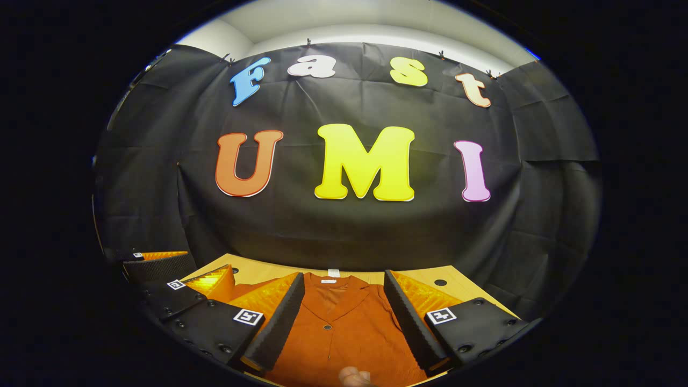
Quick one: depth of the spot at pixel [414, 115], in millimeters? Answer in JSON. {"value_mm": 621}
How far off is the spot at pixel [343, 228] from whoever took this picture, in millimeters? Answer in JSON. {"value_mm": 621}
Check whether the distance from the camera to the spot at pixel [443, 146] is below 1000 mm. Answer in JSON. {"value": true}
